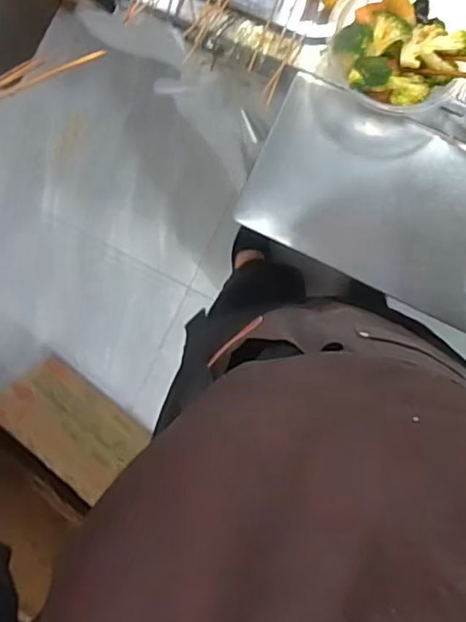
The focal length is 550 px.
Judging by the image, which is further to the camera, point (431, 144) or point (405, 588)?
point (431, 144)

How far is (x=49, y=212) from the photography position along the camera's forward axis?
1513 mm

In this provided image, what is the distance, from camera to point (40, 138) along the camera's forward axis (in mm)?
1476

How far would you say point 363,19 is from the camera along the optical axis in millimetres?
506

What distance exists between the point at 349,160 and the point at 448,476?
387mm

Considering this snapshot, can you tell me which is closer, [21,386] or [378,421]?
[378,421]

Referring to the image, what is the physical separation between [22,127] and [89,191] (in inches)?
10.43

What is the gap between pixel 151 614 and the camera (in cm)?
25.0

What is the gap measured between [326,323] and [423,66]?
0.892 feet

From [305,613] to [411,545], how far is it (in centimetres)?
5.5

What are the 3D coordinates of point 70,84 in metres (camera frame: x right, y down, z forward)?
(-0.451, -0.626, 1.413)

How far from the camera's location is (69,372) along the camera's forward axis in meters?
1.599

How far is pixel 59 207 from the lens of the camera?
1.507 meters

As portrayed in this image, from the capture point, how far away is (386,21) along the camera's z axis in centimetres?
48.4

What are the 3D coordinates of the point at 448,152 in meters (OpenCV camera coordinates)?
(0.239, -0.175, 0.569)

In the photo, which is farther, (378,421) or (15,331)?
(15,331)

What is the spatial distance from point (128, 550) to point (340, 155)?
449mm

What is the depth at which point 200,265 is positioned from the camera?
1.484m

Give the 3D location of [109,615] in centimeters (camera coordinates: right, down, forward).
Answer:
(-4.5, 10.3, 25.0)

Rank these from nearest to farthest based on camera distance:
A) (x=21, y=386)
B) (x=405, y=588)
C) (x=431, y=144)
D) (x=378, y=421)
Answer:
(x=405, y=588) → (x=378, y=421) → (x=431, y=144) → (x=21, y=386)

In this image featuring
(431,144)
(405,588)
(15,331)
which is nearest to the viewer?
(405,588)

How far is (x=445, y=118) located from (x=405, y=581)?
472mm

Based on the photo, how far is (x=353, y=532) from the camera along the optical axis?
0.272 meters
